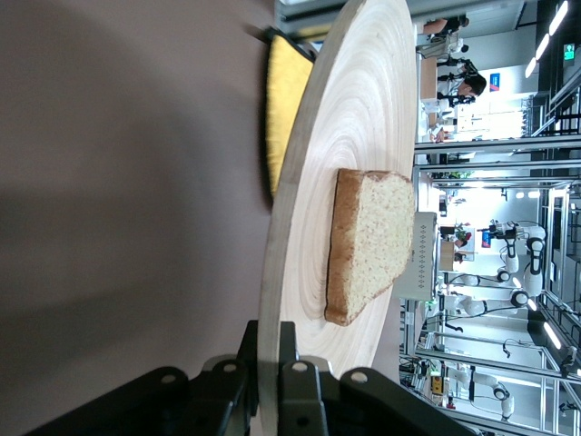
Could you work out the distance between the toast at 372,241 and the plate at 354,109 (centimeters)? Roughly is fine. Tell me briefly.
About 9 cm apart.
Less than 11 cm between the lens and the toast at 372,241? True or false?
false
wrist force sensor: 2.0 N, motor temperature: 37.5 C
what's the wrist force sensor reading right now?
the wrist force sensor reads 2.0 N.
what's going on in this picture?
a robot gripper is holding the edge of a round wooden board with a slice of bread on it, in a lab with robot arms and people in the background.
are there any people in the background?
yes, a few
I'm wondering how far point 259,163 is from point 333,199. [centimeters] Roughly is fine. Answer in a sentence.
They're about 23 cm apart.
